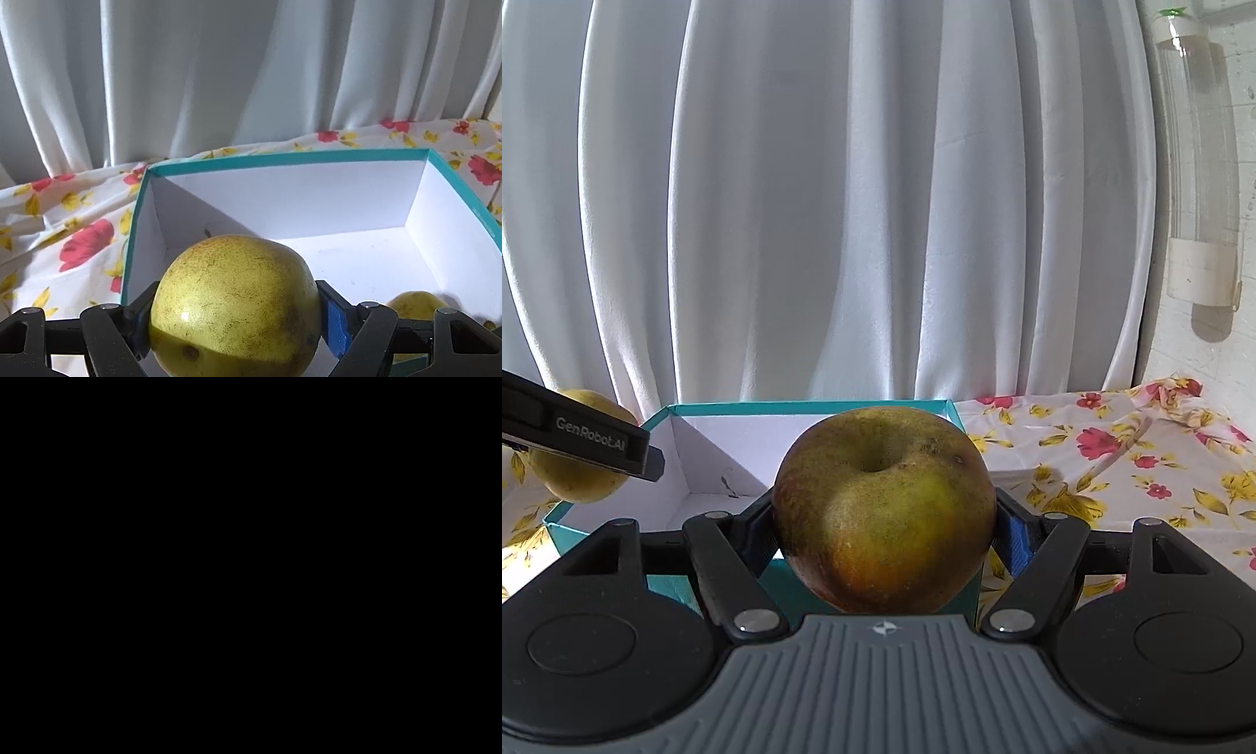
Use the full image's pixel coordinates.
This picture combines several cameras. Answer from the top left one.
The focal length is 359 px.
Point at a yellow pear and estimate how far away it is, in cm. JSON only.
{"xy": [234, 312], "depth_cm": 10.0}
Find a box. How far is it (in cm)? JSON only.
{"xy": [332, 191], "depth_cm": 35.2}
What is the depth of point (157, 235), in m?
0.35
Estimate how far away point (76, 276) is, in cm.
34.2
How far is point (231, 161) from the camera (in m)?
0.32
